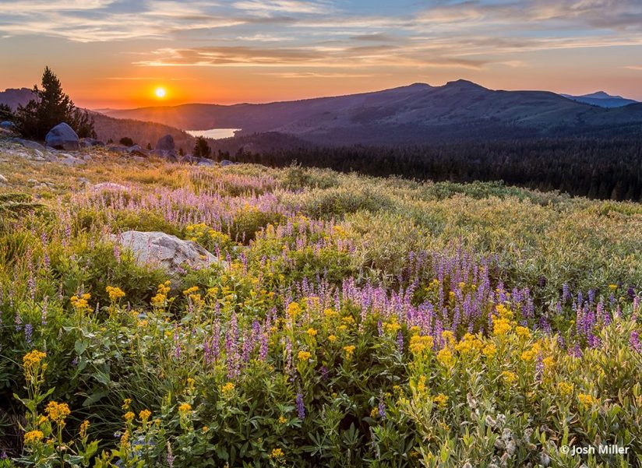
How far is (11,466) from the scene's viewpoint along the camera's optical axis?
302 cm

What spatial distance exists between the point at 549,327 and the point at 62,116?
44.6 metres

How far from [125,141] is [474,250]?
4760cm

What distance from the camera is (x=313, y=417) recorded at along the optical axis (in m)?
3.76

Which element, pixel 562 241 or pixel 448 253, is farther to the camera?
pixel 562 241

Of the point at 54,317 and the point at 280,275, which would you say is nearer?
the point at 54,317

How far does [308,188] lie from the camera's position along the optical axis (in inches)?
667

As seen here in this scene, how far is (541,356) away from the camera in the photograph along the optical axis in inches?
151

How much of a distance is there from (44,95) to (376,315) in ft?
149

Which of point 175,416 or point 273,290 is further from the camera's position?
point 273,290

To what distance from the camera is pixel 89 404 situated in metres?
3.81

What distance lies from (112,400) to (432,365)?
287cm

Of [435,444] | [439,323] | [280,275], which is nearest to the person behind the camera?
[435,444]

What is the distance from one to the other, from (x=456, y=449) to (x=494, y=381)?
76 cm

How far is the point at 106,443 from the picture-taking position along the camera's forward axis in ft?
12.5

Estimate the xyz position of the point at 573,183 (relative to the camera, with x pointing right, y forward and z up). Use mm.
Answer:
(44397, 79688, 8893)

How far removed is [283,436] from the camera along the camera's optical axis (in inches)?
145

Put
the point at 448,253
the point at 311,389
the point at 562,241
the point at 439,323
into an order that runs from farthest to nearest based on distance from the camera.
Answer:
the point at 562,241 → the point at 448,253 → the point at 439,323 → the point at 311,389

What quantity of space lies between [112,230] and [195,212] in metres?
2.16

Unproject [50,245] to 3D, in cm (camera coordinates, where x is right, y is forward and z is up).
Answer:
(-389, 652, -17)

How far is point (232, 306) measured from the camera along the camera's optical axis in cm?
564

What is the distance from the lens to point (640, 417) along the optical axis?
9.52 ft

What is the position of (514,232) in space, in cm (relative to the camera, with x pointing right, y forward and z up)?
(488, 1143, 4)
